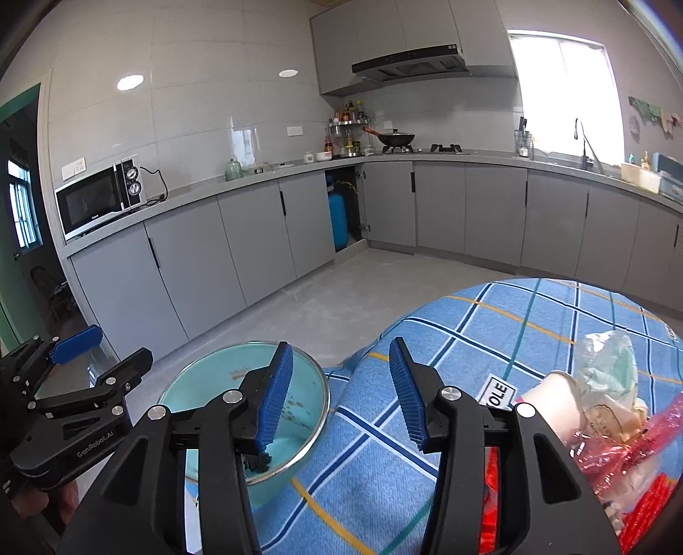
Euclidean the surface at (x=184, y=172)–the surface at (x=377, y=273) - 152.4 centimeters
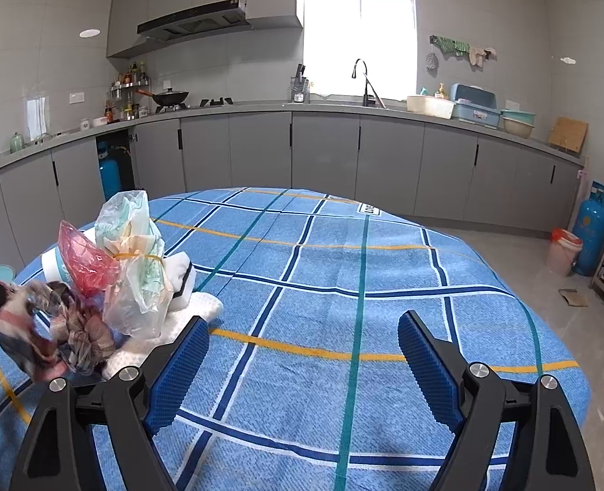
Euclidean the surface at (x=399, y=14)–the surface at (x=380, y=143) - 138.3 centimeters
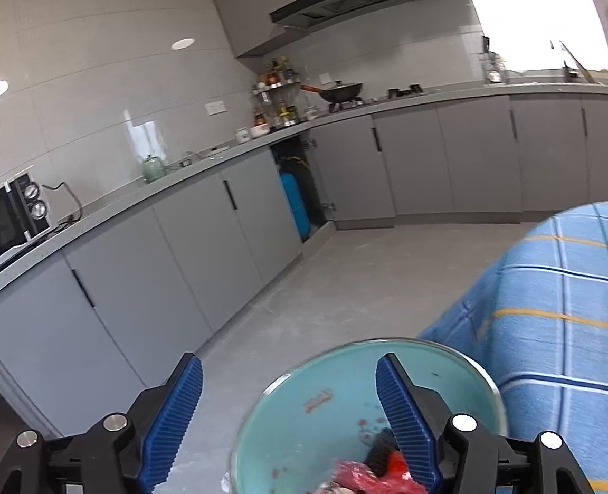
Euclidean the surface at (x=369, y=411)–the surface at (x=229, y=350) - 116.1 centimeters
